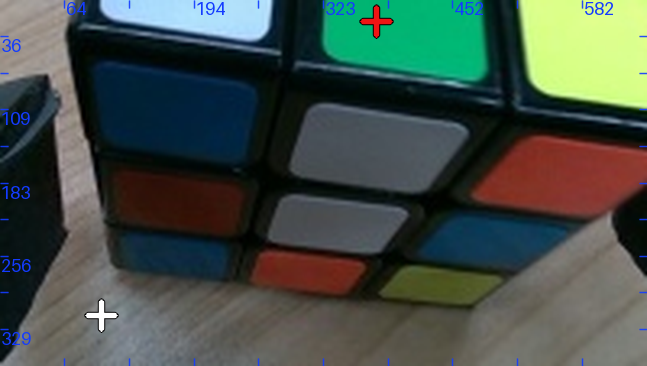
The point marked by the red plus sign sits 2.2 inches from the camera.
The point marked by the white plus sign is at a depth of 4.1 inches.
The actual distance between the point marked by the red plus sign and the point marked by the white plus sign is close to 2.7 inches.
